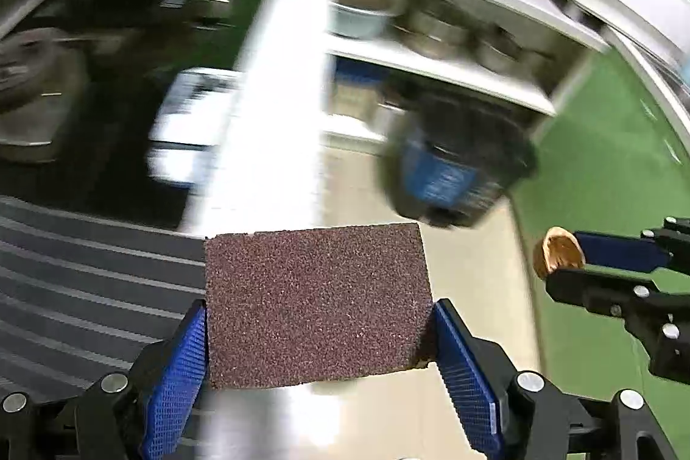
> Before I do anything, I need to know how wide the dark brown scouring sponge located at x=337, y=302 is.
About 4.6 centimetres, judging by the image.
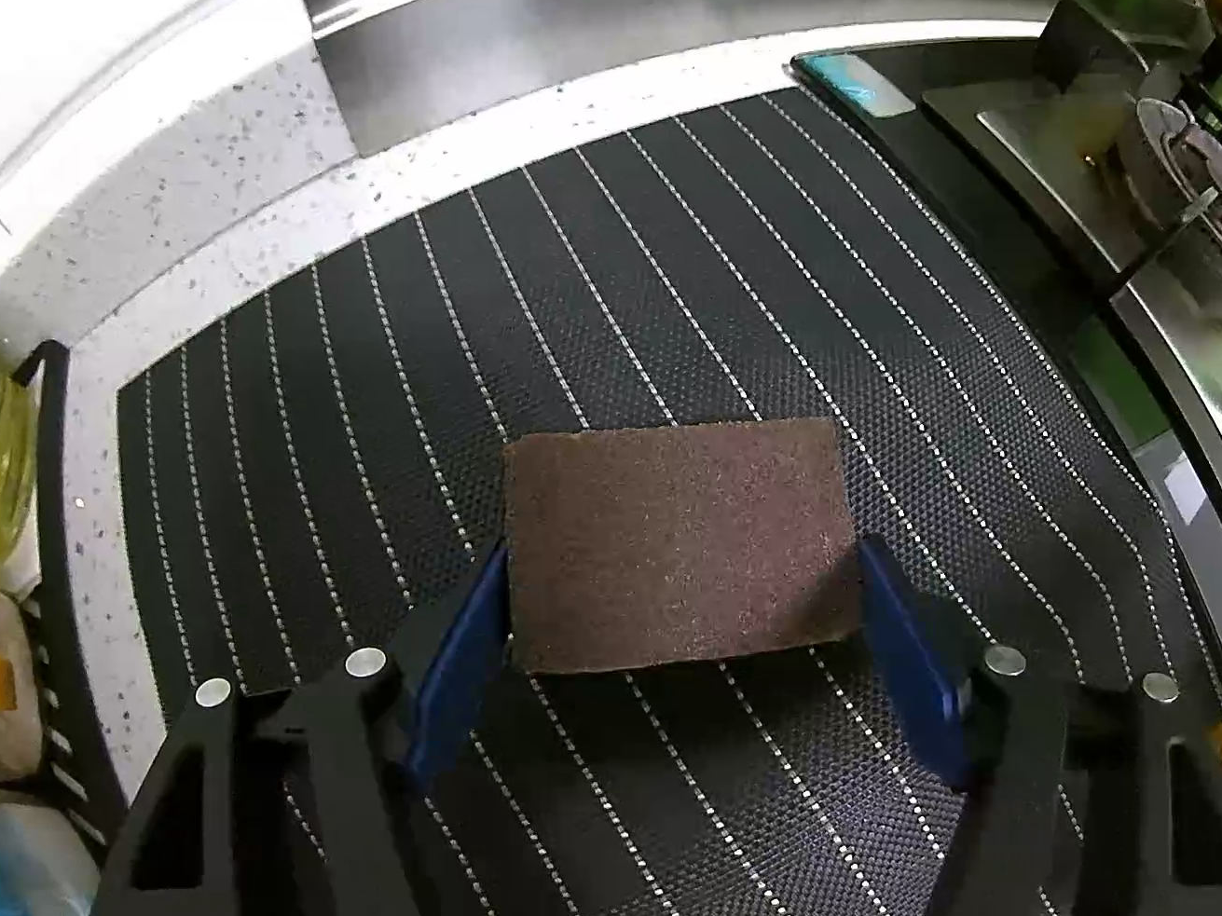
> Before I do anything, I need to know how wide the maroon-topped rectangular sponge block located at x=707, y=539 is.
About 4.6 centimetres, judging by the image.
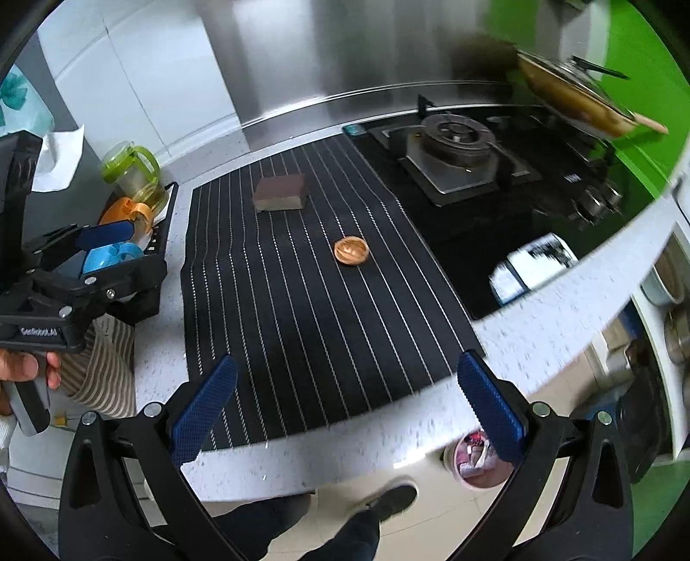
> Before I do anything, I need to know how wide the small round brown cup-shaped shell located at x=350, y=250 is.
About 3.8 centimetres, judging by the image.
